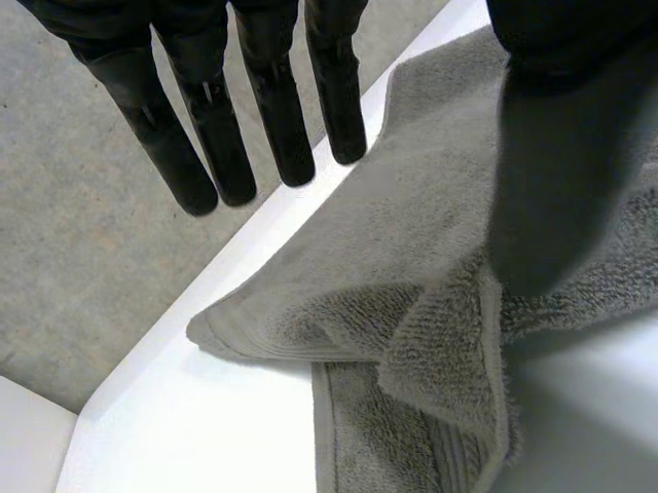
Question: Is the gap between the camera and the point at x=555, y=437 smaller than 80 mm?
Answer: no

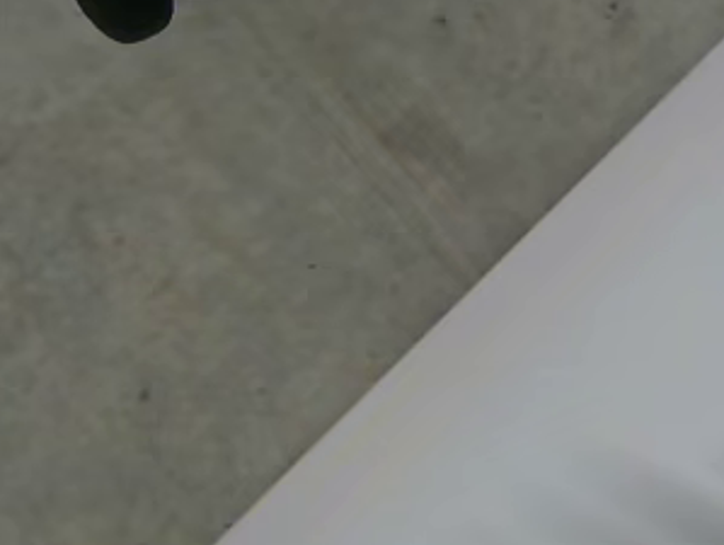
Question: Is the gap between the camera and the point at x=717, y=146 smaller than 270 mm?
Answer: no

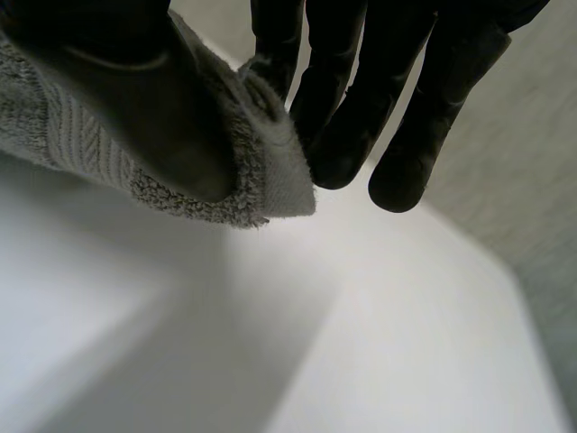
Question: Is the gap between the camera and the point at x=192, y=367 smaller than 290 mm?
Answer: yes

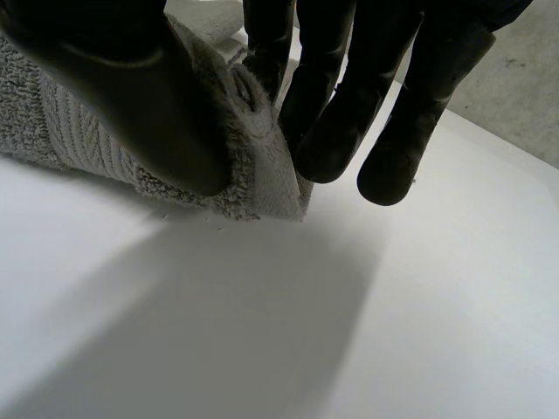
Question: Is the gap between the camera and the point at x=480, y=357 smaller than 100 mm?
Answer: no

